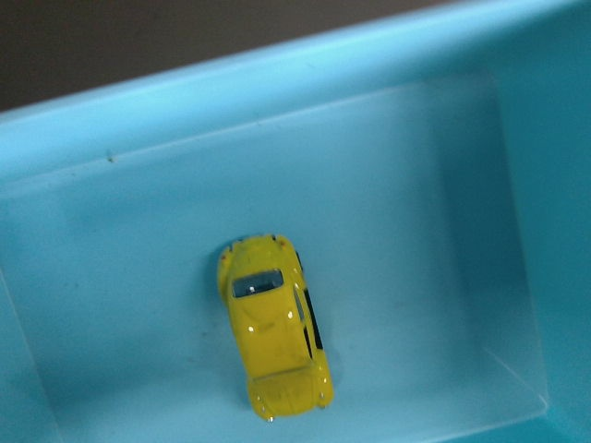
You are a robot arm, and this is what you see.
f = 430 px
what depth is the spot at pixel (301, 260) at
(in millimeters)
251

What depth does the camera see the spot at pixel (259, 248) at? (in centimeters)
23.3

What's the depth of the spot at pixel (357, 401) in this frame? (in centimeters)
26.2

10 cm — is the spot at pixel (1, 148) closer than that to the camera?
no

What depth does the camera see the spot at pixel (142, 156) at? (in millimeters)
242

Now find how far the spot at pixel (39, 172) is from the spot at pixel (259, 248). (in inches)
5.2

